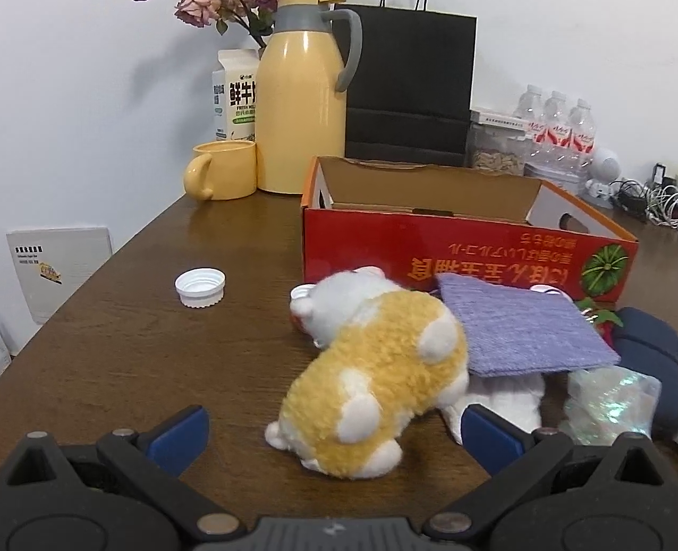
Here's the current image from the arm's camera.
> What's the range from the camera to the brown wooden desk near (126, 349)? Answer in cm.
25.0
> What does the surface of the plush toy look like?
It is fuzzy, with yellow fur and white patches.
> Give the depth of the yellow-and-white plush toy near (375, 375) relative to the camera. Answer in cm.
16.5
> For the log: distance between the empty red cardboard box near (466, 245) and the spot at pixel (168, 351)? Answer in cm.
23.8
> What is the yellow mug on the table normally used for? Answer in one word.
Drinking
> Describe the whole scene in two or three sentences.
A plush toy lies on a brown table in front of a gripper, next to a folded purple cloth and some shiny crumpled plastic. Behind it are an open red cardboard box, a yellow jug with a mug beside it, a carton and a large black bag. Some clear bottles and cables are at the back right, against a pale wall.
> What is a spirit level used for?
It is used to check whether a surface is level or upright.
